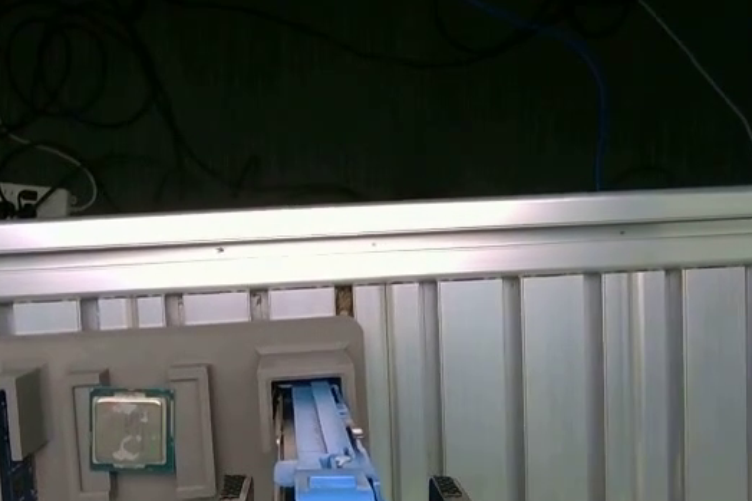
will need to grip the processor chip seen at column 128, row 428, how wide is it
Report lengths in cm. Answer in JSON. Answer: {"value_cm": 3.6}
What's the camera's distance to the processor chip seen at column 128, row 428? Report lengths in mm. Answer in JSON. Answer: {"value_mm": 247}
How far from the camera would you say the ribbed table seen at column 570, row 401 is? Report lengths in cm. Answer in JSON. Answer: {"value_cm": 27.4}
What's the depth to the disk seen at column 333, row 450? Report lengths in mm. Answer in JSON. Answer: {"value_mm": 154}
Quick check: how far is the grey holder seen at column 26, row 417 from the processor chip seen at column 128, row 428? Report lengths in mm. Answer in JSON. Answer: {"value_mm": 43}
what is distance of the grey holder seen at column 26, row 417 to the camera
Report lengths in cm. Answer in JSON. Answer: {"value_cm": 24.1}
